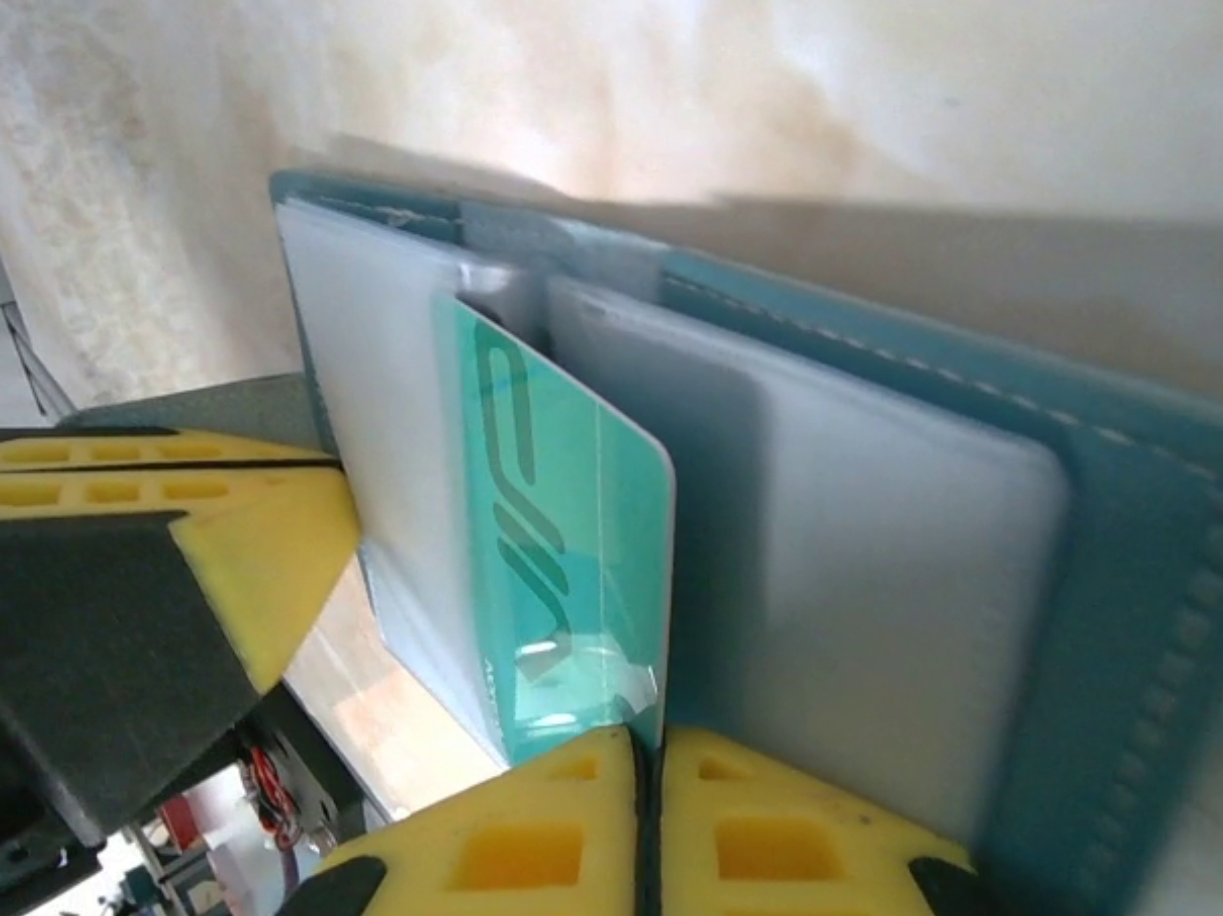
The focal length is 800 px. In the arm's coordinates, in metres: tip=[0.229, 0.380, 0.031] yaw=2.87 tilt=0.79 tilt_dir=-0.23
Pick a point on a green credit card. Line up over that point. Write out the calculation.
Green credit card: at (567, 542)
Spot straight below the gripper: (698, 734)
Error right in the image ≈ -0.019 m
Error up in the image ≈ 0.022 m
Image right, in the arm's axes = (cos(yaw), sin(yaw)) = (cos(2.87), sin(2.87)) = (-0.963, 0.268)
Image up, in the arm's axes = (-sin(yaw), cos(yaw)) = (-0.268, -0.963)
Move = error right × image right + error up × image up = -0.019 × (-0.963, 0.268) + 0.022 × (-0.268, -0.963) = (0.012, -0.026) m
Goal = tip + move = (0.229, 0.380) + (0.012, -0.026) = (0.241, 0.354) m
Distance to move = √(0.012² + (-0.026)²) = 0.029 m
Lined up already (within 0.02 m)? 0.029 ≥ 0.02, so no
